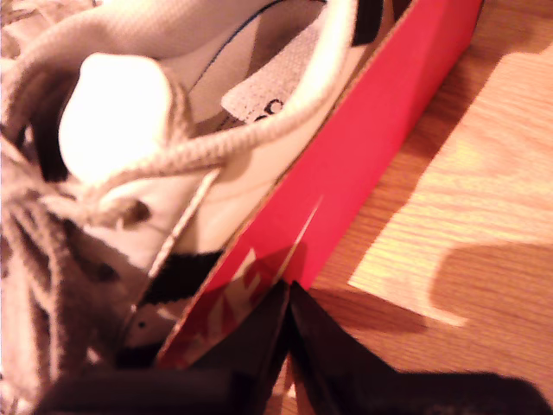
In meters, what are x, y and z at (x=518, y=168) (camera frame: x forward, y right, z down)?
(0.168, 0.100, -0.017)

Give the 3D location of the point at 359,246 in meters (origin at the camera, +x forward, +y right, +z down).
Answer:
(0.171, 0.034, 0.017)

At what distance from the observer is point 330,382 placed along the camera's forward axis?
0.070m

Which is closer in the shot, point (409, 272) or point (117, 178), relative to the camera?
point (117, 178)

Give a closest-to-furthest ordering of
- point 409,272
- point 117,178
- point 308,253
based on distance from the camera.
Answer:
point 117,178, point 308,253, point 409,272

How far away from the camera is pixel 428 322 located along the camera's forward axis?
6.10 inches

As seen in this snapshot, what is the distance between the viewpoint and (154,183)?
0.080 meters

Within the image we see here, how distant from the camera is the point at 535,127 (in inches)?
6.77

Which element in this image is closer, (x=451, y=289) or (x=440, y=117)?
(x=451, y=289)

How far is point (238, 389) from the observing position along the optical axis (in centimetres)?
5.9

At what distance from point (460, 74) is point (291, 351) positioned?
15.2 centimetres

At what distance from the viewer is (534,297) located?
150mm

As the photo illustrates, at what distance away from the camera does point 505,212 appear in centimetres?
16.3

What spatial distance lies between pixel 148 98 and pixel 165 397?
2.34 inches

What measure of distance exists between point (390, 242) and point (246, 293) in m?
0.081

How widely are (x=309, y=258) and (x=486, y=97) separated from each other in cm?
11.4

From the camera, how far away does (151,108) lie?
0.084 meters
